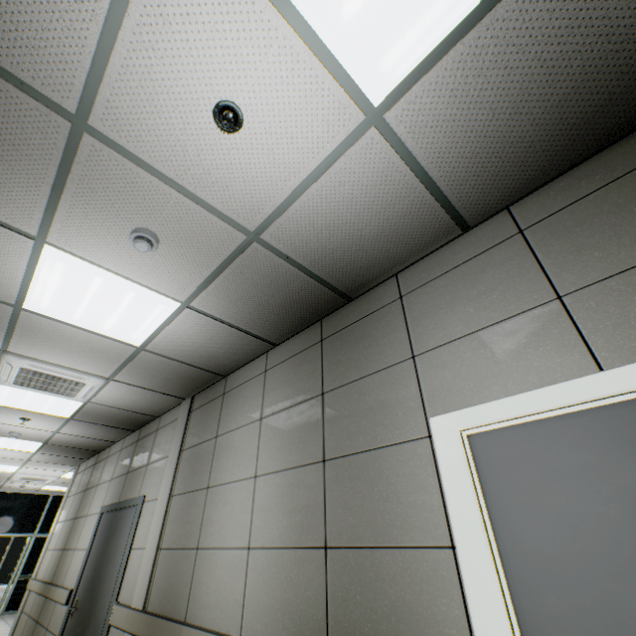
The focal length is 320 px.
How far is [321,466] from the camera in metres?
2.20

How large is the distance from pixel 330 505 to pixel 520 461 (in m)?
1.17

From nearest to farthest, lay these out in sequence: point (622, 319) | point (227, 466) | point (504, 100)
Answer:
point (622, 319) < point (504, 100) < point (227, 466)

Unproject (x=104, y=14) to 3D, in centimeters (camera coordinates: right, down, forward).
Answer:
(-82, -116, 122)

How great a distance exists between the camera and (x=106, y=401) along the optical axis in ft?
14.6

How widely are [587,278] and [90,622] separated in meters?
5.97

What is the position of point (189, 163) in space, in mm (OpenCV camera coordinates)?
(-686, -824, 1695)

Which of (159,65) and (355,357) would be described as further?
(355,357)

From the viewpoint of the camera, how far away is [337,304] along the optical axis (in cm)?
270

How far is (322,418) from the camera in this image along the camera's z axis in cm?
238

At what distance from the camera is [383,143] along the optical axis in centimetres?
162

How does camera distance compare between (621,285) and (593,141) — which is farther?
(593,141)

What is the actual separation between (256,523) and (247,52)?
2.90 meters

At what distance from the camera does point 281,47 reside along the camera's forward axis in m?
1.30

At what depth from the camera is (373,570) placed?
1.66 m

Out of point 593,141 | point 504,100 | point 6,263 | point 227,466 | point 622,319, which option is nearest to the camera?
point 622,319

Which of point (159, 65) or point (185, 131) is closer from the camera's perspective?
point (159, 65)

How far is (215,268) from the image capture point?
2.34 meters

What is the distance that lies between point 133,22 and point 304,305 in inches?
74.7

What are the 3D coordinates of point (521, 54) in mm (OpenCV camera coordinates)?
(849, -1102, 1328)

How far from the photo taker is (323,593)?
5.93 feet

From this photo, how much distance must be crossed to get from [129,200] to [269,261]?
914 mm

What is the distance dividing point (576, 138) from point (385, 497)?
2130 mm
